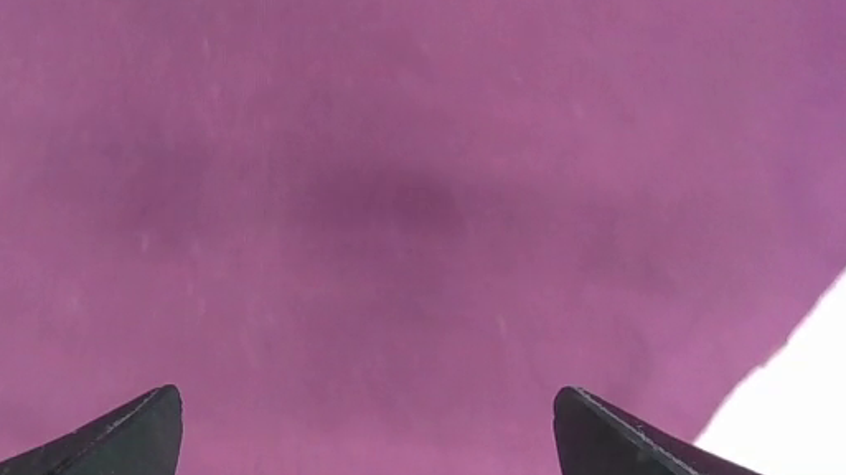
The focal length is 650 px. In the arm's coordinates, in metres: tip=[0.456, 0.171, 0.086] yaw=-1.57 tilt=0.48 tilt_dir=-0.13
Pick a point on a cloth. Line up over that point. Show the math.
Cloth: at (376, 182)
Spot straight below the gripper: (355, 302)
Offset right in the picture ≈ 0.007 m
Offset up in the picture ≈ 0.039 m
Picture right, in the arm's axes = (cos(yaw), sin(yaw)) = (cos(-1.57), sin(-1.57)) = (0.001, -1.000)
Picture up, in the arm's axes = (-sin(yaw), cos(yaw)) = (1.000, 0.001)
Move = offset right × picture right + offset up × picture up = 0.007 × (0.001, -1.000) + 0.039 × (1.000, 0.001) = (0.039, -0.007) m
New position = tip + move = (0.456, 0.171) + (0.039, -0.007) = (0.495, 0.164) m
Length of the move = √(0.039² + (-0.007)²) = 0.040 m
Already lined up (within 0.02 m)? 0.040 ≥ 0.02, so no
